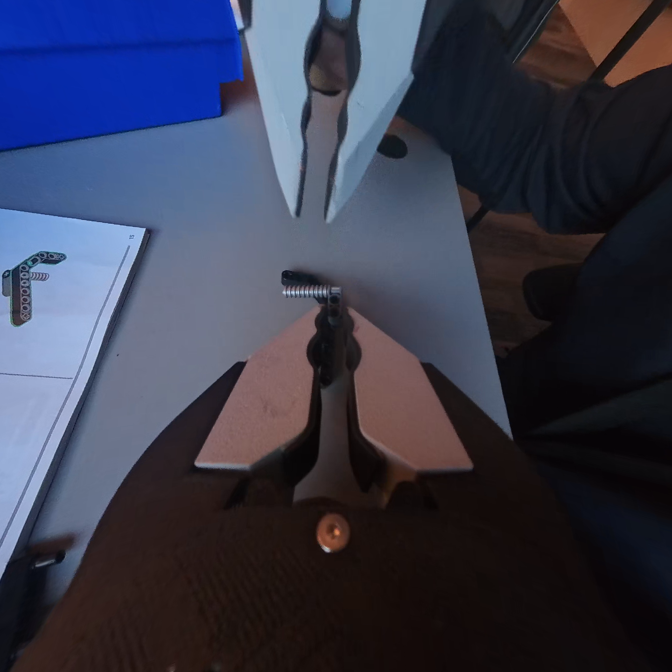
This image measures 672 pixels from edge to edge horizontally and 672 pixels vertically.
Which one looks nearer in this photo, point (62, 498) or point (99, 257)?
point (62, 498)

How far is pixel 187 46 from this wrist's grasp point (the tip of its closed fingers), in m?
0.203

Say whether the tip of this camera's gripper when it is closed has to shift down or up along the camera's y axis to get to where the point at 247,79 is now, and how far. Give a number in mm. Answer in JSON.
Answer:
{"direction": "up", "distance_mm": 225}

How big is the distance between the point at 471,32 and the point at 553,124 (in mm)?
112

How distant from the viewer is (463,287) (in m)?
0.216

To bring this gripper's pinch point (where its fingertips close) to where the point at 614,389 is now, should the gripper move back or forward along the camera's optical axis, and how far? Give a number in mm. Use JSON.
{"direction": "forward", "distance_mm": 35}

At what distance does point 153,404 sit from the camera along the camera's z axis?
0.143 meters

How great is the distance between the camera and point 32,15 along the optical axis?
0.143 meters

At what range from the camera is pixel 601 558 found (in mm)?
168

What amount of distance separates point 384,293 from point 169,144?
0.651 feet

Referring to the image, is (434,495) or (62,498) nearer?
(434,495)

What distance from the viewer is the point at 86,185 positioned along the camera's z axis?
0.609ft

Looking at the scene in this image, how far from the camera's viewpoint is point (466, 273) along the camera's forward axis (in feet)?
0.729

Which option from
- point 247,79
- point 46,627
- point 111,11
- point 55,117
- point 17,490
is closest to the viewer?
point 46,627

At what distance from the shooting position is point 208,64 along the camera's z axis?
200 mm

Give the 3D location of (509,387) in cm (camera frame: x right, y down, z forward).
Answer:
(17.4, 5.1, 28.2)

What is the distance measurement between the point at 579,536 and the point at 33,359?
0.330 metres

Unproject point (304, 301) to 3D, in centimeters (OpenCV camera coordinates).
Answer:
(-2.1, -2.2, 18.4)

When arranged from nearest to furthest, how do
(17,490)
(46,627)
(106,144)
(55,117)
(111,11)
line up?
(46,627) → (17,490) → (111,11) → (55,117) → (106,144)

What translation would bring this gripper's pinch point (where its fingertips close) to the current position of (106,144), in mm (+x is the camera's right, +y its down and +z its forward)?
(-164, -122, 50)

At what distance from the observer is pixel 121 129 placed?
0.678 feet

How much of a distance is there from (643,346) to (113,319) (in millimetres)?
316

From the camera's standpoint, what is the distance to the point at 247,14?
3.97 inches

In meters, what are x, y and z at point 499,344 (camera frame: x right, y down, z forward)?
(0.671, 0.034, 1.156)

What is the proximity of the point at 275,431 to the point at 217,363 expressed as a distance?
100 mm

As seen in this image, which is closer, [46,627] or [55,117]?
[46,627]

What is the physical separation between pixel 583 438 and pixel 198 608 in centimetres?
24.8
